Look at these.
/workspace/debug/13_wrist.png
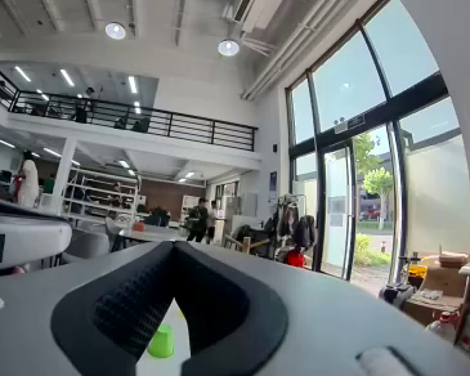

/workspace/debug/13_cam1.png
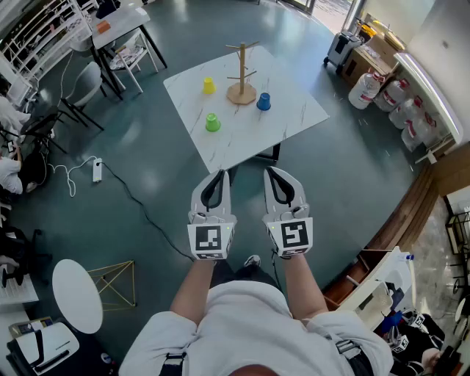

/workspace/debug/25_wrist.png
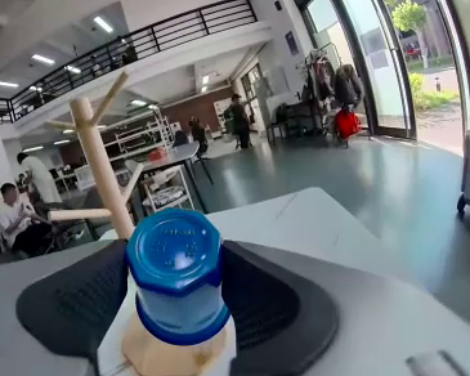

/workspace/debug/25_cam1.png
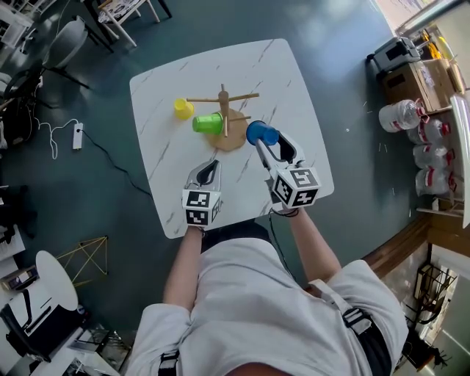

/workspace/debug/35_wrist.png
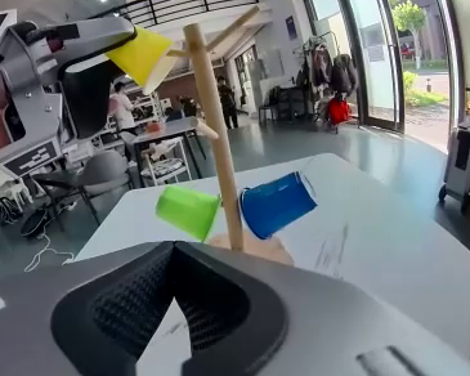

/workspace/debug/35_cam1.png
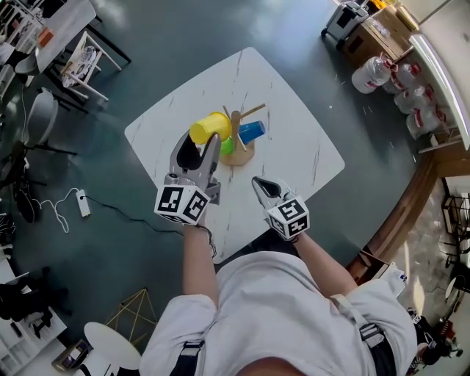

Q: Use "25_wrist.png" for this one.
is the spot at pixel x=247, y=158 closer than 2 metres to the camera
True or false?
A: false
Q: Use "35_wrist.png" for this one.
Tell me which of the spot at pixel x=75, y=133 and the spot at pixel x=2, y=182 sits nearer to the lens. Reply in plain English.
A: Of the spot at pixel x=75, y=133 and the spot at pixel x=2, y=182, the one in front from the camera's view is the spot at pixel x=75, y=133.
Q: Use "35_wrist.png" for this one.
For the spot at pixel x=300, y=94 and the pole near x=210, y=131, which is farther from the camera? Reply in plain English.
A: Depth comparison of the spot at pixel x=300, y=94 and the pole near x=210, y=131: the farther is the spot at pixel x=300, y=94.
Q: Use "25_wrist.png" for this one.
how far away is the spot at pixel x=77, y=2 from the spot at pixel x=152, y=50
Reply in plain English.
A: The real-world distance between the spot at pixel x=152, y=50 and the spot at pixel x=77, y=2 is approximately 2.77 metres.
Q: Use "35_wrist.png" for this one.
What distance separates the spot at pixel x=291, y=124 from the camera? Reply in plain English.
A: As far as I can tell, the spot at pixel x=291, y=124 is 4.09 metres from the camera.
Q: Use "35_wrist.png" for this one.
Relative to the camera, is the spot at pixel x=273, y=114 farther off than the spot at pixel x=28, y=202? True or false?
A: true
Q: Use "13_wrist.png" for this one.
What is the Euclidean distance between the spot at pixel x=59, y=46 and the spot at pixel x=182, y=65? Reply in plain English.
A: The distance of the spot at pixel x=59, y=46 from the spot at pixel x=182, y=65 is about 4.34 metres.
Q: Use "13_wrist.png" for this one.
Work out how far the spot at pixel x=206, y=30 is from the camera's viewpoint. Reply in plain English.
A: The distance between the camera and the spot at pixel x=206, y=30 comes out to 4.50 metres.
